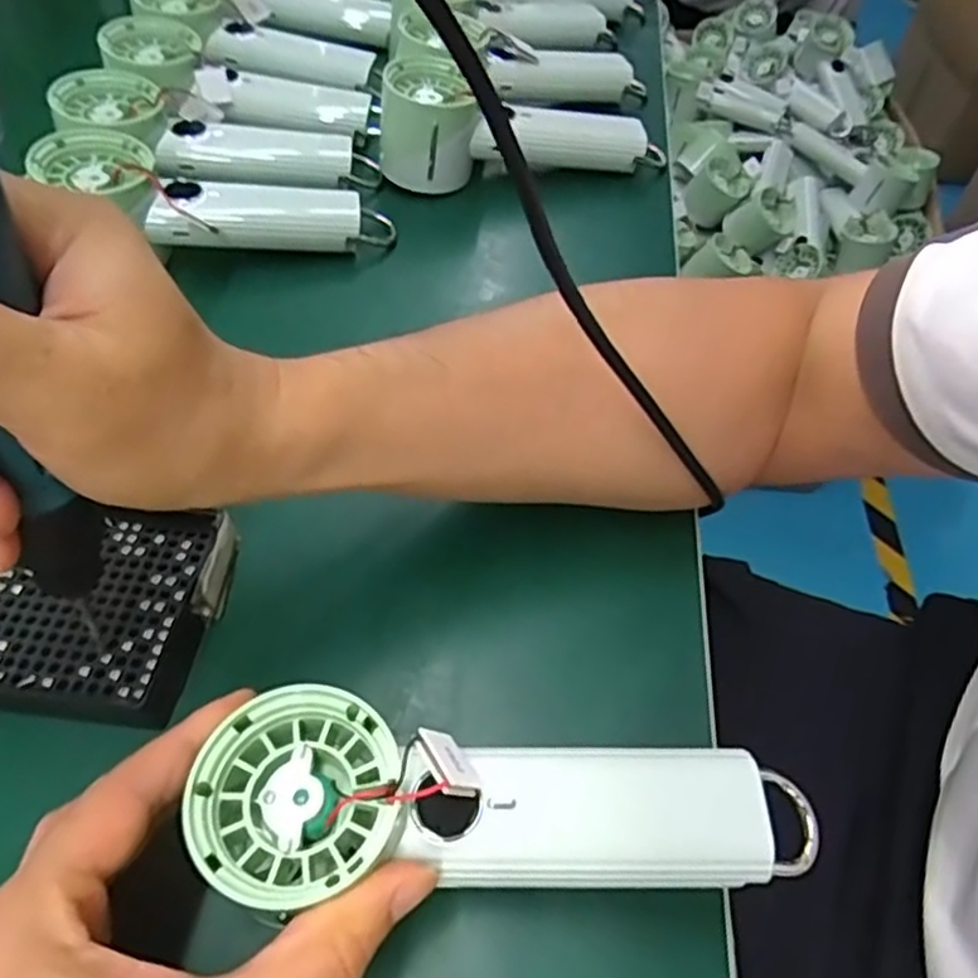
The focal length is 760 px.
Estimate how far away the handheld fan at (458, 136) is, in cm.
49.9
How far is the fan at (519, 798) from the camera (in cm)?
22.9
